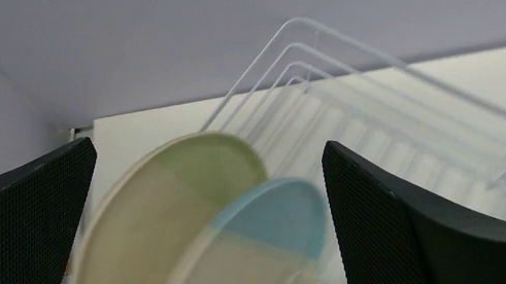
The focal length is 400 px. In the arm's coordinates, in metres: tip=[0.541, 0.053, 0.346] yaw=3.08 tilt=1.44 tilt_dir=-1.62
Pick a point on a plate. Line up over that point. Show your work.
Plate: pixel (156, 210)
Where the gripper would land: (243, 243)
Offset right in the picture ≈ -0.069 m
Offset up in the picture ≈ 0.029 m
Picture right, in the arm's axes = (cos(yaw), sin(yaw)) = (cos(3.08), sin(3.08)) = (-0.998, 0.062)
Picture up, in the arm's axes = (-sin(yaw), cos(yaw)) = (-0.062, -0.998)
Move = offset right * picture right + offset up * picture up = -0.069 * (-0.998, 0.062) + 0.029 * (-0.062, -0.998) = (0.067, -0.033) m
New position = tip + move = (0.541, 0.053) + (0.067, -0.033) = (0.608, 0.020) m
Length of the move = sqrt(0.067^2 + (-0.033)^2) = 0.075 m
Already lined up (within 0.02 m)? 0.075 >= 0.02, so no
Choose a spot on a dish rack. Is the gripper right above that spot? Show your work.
Dish rack: pixel (318, 86)
Where the gripper would land: (243, 243)
Offset right in the picture ≈ 0.088 m
Offset up in the picture ≈ 0.232 m
Picture right, in the arm's axes = (cos(yaw), sin(yaw)) = (cos(3.08), sin(3.08)) = (-0.998, 0.062)
Picture up, in the arm's axes = (-sin(yaw), cos(yaw)) = (-0.062, -0.998)
Move = offset right * picture right + offset up * picture up = 0.088 * (-0.998, 0.062) + 0.232 * (-0.062, -0.998) = (-0.102, -0.226) m
New position = tip + move = (0.541, 0.053) + (-0.102, -0.226) = (0.439, -0.173) m
Length of the move = sqrt((-0.102)^2 + (-0.226)^2) = 0.248 m
Lined up (within 0.02 m)? 0.248 >= 0.02, so no
